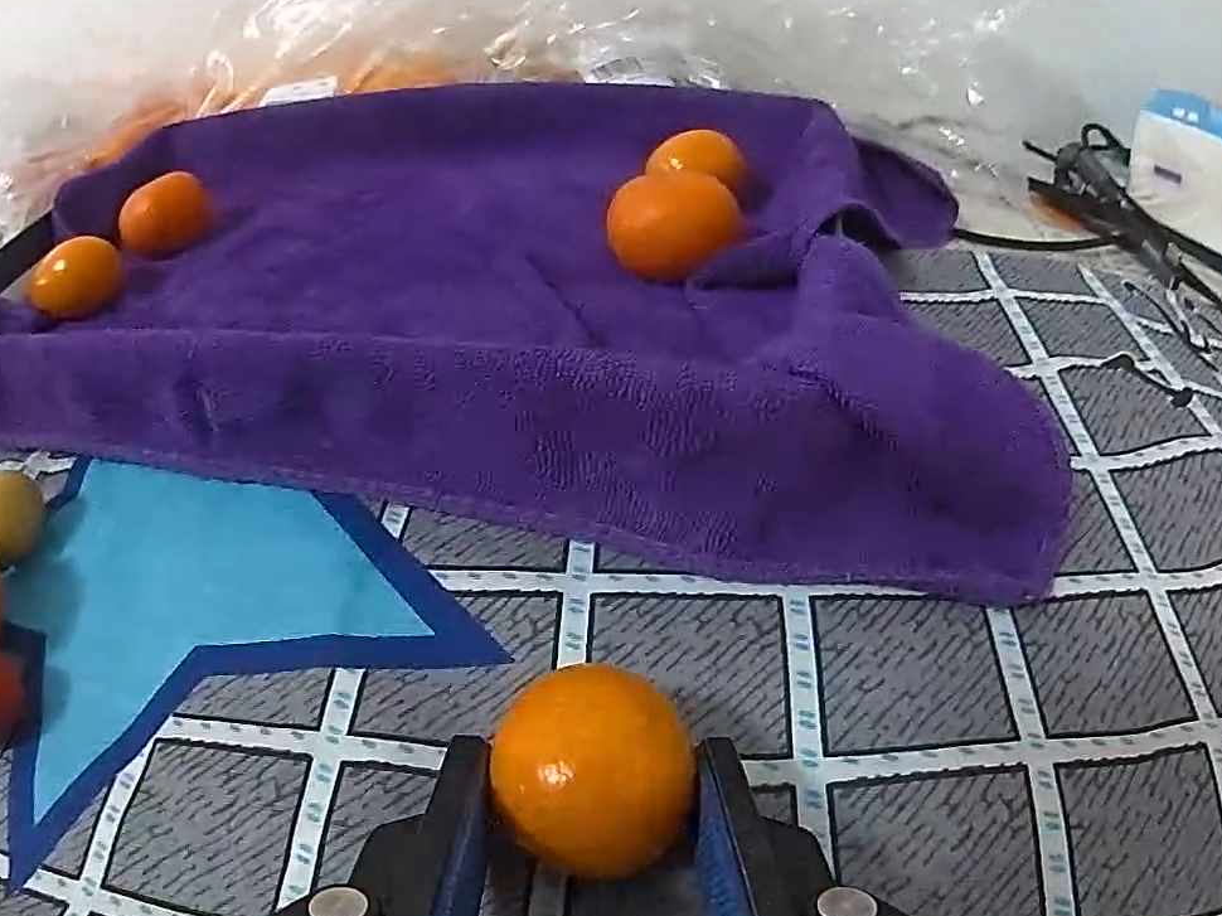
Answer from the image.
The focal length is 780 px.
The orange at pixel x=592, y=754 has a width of 3 centimetres.
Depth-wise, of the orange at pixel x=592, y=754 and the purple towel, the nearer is the orange.
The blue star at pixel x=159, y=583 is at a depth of 16 centimetres.
